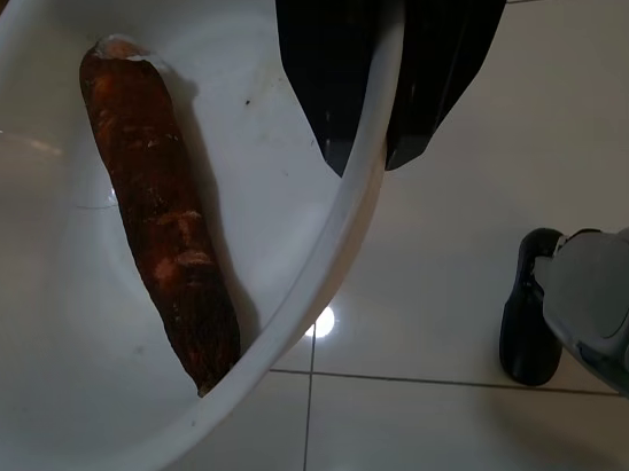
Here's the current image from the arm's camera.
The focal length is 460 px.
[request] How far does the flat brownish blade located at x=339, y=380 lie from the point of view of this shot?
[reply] I don't see a flat brownish blade.
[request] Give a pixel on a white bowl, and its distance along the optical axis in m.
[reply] x=28, y=385, 0.138 m
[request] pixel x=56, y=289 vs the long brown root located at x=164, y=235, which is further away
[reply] pixel x=56, y=289
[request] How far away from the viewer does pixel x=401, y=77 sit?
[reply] about 0.070 m
